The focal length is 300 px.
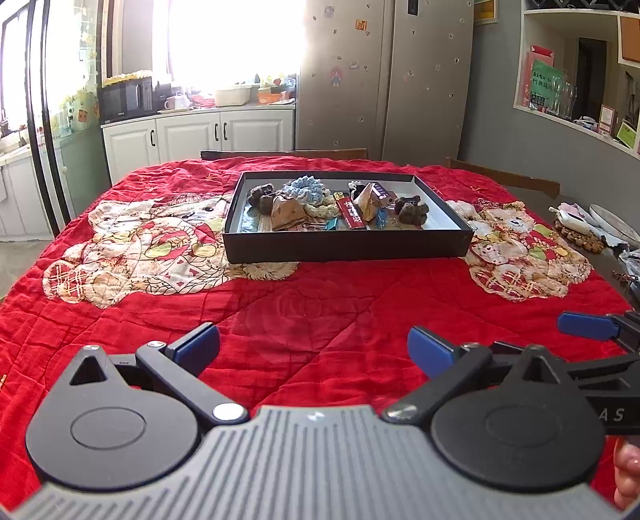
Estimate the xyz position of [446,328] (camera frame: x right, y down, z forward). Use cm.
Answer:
(13.0, 7.4, 27.1)

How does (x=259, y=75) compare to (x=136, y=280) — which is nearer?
(x=136, y=280)

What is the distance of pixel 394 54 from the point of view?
1213 mm

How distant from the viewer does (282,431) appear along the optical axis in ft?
0.173

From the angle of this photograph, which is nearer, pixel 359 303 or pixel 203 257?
pixel 359 303

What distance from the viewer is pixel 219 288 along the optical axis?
1.012 ft

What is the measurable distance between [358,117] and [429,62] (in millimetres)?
511

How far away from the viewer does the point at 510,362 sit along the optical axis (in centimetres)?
8.0

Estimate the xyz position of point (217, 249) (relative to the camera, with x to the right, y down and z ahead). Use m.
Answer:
(-0.129, -0.006, 0.370)

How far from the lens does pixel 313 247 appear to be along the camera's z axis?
347 millimetres

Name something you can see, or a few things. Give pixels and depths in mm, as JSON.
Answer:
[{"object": "red quilt", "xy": [320, 304], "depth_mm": 298}, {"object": "black tray", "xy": [344, 244], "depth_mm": 350}]

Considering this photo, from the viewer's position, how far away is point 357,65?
124.4 centimetres

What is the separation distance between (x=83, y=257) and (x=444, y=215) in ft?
1.812

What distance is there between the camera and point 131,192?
52.2 centimetres

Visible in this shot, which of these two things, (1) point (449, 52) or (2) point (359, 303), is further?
(1) point (449, 52)

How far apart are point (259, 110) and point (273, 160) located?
48.05 inches

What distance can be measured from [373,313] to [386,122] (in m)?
1.386

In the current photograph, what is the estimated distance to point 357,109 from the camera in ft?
4.506
